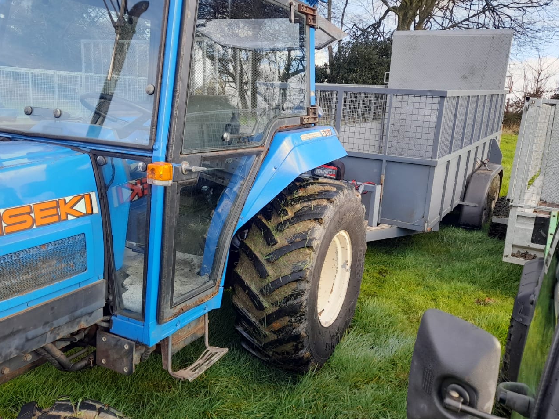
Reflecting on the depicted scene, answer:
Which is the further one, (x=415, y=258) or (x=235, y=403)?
(x=415, y=258)

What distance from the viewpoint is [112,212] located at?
6.70 ft

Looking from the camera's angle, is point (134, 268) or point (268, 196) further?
point (268, 196)

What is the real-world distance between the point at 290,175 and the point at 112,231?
3.39 feet

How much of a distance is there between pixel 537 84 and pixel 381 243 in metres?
16.2

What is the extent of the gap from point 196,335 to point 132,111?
1.14 m

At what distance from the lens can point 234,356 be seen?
3.11 meters

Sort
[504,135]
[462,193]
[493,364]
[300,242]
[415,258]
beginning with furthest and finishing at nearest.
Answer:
[504,135] > [462,193] > [415,258] > [300,242] > [493,364]

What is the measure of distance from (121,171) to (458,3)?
16.4 meters

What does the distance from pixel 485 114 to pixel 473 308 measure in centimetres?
354

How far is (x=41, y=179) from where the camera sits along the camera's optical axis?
180 cm

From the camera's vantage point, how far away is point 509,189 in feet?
15.9

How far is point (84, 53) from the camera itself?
6.69ft

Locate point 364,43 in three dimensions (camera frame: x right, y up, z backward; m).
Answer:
(2.65, 5.20, -16.07)

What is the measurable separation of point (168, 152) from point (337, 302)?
1782mm

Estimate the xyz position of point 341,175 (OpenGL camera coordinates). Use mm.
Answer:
(594, 333, -4949)

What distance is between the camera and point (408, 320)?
3823 millimetres

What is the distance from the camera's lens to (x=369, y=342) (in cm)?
341

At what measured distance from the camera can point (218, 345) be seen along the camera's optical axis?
321 centimetres

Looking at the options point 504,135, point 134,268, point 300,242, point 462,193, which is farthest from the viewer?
point 504,135

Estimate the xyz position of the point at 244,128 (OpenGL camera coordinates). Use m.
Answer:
(-0.17, 0.39, -2.48)

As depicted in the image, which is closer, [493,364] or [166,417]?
[493,364]

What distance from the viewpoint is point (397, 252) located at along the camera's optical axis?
17.3 ft
